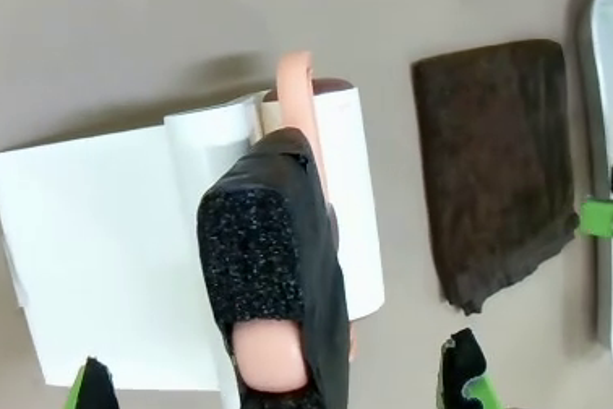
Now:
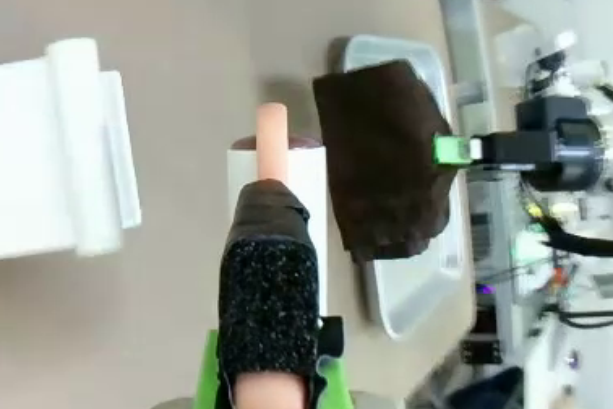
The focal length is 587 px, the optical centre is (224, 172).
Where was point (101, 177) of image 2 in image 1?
hidden
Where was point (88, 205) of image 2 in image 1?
hidden
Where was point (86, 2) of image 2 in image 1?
out of view
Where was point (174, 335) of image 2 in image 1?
out of view
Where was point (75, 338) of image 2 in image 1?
out of view
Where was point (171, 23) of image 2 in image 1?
out of view
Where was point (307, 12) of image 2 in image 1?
out of view
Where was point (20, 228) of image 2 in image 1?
[151, 360]
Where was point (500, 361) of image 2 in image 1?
out of view
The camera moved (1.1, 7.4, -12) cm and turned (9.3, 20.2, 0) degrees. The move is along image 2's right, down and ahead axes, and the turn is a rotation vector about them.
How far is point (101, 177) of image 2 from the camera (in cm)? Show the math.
Match in image 1: hidden, so can't triangulate
Depth ≈ 28.8 cm
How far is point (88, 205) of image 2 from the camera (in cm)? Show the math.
Match in image 1: hidden, so can't triangulate
Depth ≈ 28.5 cm
